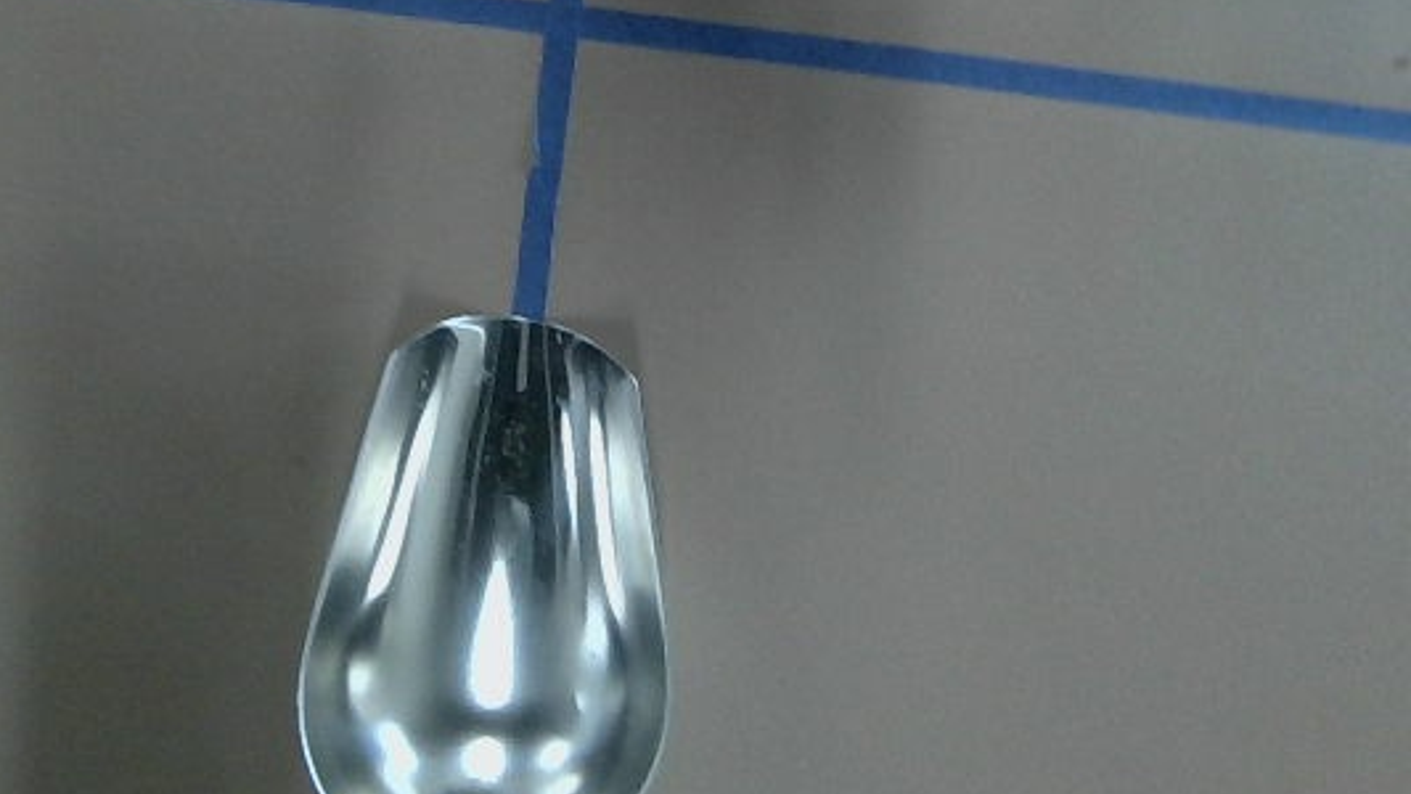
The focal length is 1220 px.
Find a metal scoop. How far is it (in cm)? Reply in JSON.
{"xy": [485, 676], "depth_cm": 32.6}
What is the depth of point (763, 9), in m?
0.367
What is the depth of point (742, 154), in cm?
36.5
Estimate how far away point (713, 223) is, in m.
0.364
